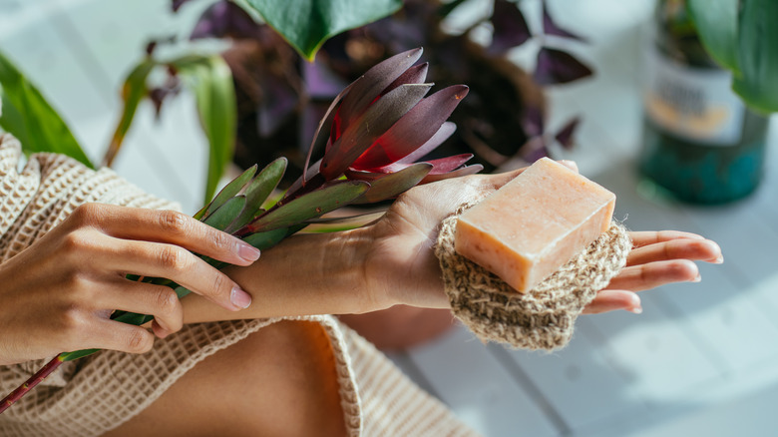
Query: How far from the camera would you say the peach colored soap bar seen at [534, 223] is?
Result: Roughly 24in.
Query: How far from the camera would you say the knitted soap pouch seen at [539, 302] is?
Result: Roughly 23in.
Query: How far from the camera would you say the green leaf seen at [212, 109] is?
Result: Roughly 34in.
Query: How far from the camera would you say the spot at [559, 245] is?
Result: Roughly 23in.
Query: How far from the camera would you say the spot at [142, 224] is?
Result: Roughly 24in.
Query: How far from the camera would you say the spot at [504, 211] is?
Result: Roughly 24in.
